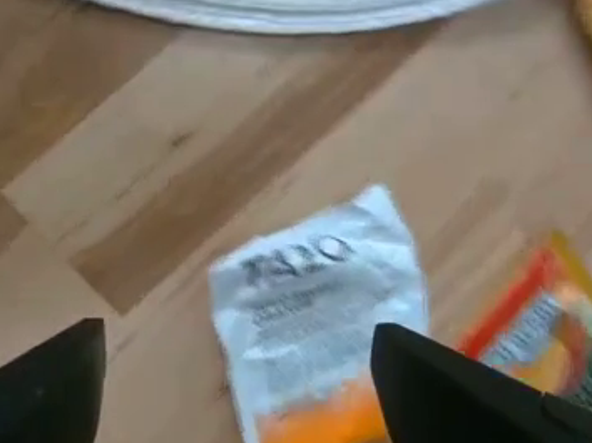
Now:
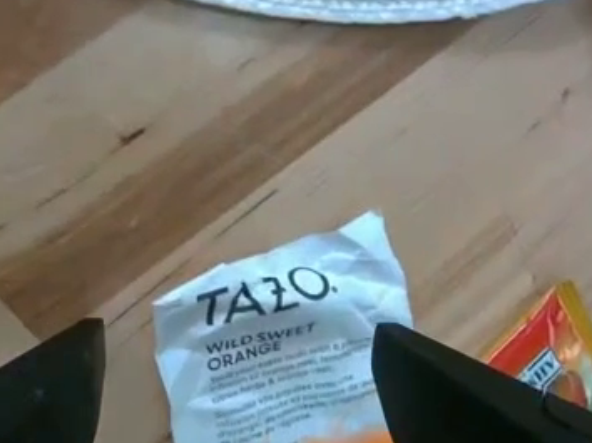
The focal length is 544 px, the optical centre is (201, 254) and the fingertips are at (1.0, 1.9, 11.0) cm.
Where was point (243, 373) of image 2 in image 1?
[283, 327]
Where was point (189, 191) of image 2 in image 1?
[228, 180]
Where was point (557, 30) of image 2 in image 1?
[520, 18]
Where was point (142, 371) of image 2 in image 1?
[202, 330]
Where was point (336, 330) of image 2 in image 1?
[359, 285]
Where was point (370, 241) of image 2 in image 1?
[379, 209]
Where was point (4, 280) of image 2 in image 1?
[87, 264]
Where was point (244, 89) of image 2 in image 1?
[264, 94]
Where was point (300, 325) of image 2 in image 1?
[327, 283]
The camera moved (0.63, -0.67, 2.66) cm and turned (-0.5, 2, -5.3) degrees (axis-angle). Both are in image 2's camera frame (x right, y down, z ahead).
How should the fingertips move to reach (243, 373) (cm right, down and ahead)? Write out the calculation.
Match in image 1: (283, 327)
Lens distortion: small
Corrected for the turn = (283, 327) rotated by (0.5, -2, 5.3) degrees = (257, 328)
Parallax in y = 328 - 373 = -45 px
Pixels from centre = 328 - 254 = 74 px
Depth = (focal length · move down - pixels from centre · move ahead) / parallax = (544 · (-0.67) - 74 · 2.66) / (-45) = (-364.48 - 196.84) / (-45) = -561.32 / (-45) = 12.5 cm
Right of the camera = (x - centre x) · depth / focal length = (243 - 201) · 12.5 / 544 = 1.0 cm
Down from the camera = (y - centre y) · depth / focal length = (373 - 254) · 12.5 / 544 = 2.7 cm
From the fingertips = (right, down, depth) - fingertips = (1.0, 2.7, 12.5) - (1.0, 1.9, 11.0) = (0.0, 0.8, 1.5) cm
Between the fingers? maybe
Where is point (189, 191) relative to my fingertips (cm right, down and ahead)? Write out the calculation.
Match in image 1: (228, 180)
Lens distortion: small
Corrected for the turn = (228, 180) rotated by (0.5, -2, 5.3) degrees = (216, 177)
Parallax in x = 216 - 189 = 27 px
Pixels from centre = 216 - 201 = 15 px
Depth = (focal length · move right - pixels from centre · move ahead) / parallax = (544 · 0.63 - 15 · 2.66) / 27 = (342.72 - 39.9) / 27 = 302.82 / 27 = 11.2 cm
Right of the camera = (x - centre x) · depth / focal length = (189 - 201) · 11.2 / 544 = -0.2 cm
Down from the camera = (y - centre y) · depth / focal length = (191 - 254) · 11.2 / 544 = -1.3 cm
From the fingertips = (right, down, depth) - fingertips = (-0.2, -1.3, 11.2) - (1.0, 1.9, 11.0) = (-1.2, -3.2, 0.2) cm
Between the fingers? no
